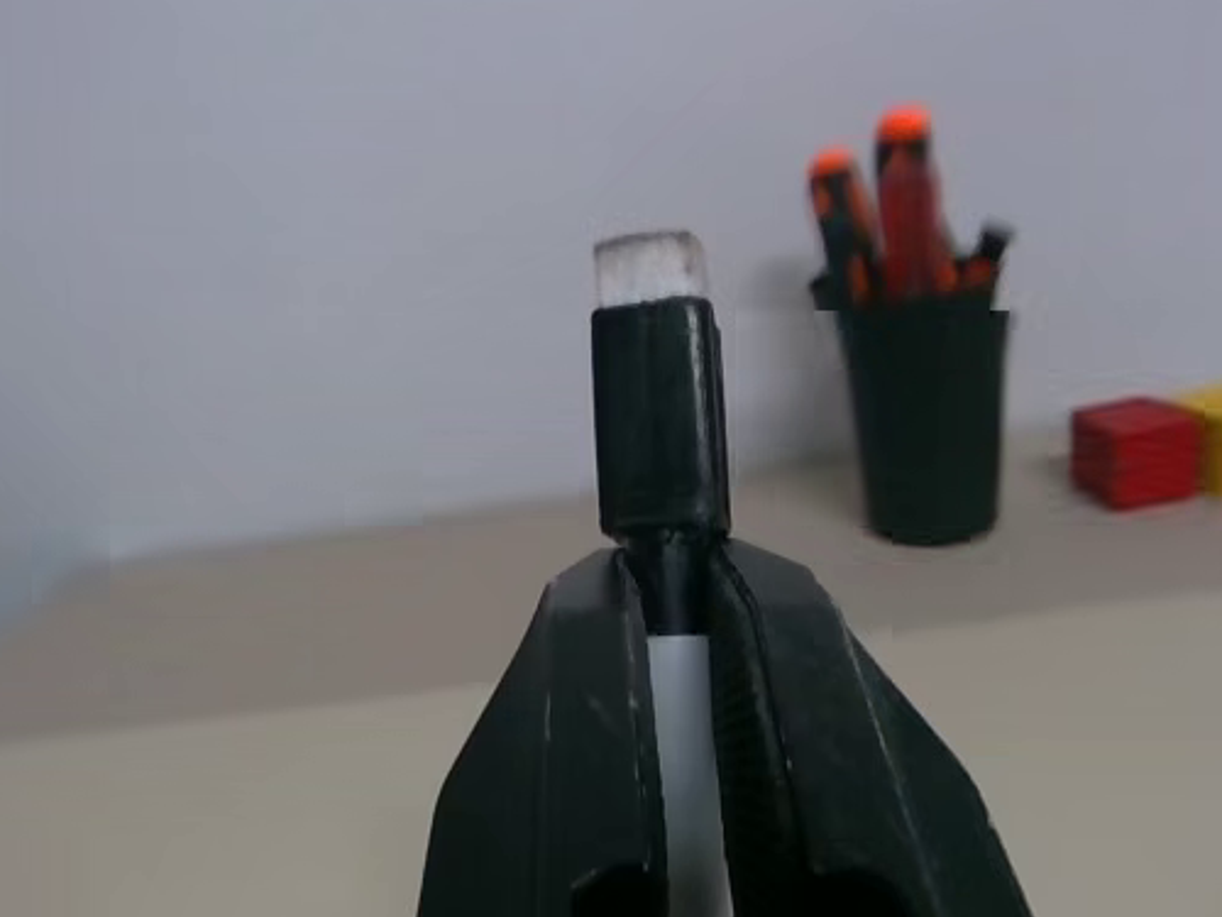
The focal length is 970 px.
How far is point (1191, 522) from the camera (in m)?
0.428
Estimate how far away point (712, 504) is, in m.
0.102
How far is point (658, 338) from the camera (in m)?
0.110
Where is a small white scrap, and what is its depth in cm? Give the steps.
Pixel: (641, 267)
Edge pixels: (597, 273), (704, 261)
Size in the image = sqrt((704 - 597)**2 + (273 - 261)**2) = 108 px
Actual size ~ 1.3 cm
Depth = focal length * actual size / size in the image = 970 * 1.3 / 108 = 11.7 cm
